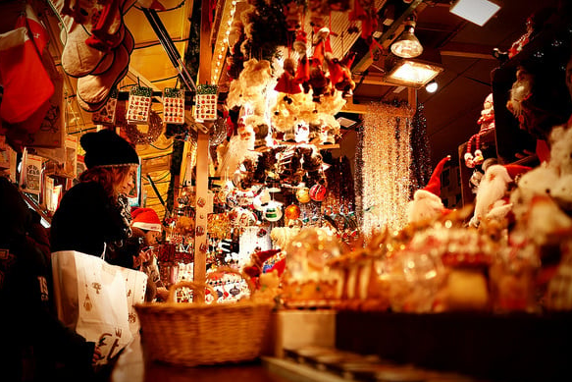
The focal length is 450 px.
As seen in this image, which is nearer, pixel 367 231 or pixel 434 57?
pixel 434 57

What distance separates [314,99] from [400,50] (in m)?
1.04

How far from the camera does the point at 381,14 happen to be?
10.8 ft

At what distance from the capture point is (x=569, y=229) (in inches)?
27.5

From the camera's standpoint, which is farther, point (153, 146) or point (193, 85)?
point (153, 146)

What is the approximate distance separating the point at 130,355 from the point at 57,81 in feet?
8.08

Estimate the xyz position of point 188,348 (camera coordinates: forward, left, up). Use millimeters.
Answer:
(1307, 287, -463)

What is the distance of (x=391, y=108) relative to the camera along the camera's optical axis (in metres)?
4.58

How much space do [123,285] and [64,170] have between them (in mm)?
2231

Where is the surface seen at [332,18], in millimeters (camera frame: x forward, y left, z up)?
(2974, -306, 1147)

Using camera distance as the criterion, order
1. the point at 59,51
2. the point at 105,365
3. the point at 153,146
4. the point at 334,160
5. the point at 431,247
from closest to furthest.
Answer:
the point at 431,247, the point at 105,365, the point at 59,51, the point at 334,160, the point at 153,146

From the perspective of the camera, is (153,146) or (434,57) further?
(153,146)

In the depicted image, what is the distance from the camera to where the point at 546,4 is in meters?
3.74

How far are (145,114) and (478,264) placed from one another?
370 centimetres

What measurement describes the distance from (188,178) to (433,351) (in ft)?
24.4

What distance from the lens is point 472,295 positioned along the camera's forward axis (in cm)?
82

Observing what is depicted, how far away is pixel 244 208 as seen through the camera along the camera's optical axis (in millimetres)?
6179

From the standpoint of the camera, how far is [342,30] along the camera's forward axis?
9.98ft

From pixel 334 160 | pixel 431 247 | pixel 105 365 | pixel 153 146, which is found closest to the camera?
pixel 431 247

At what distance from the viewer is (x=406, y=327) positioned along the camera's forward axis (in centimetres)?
89

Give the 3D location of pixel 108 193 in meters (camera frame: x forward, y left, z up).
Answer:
(2.95, 1.18, -0.02)

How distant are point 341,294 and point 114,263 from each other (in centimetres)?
277

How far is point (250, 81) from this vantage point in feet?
8.24
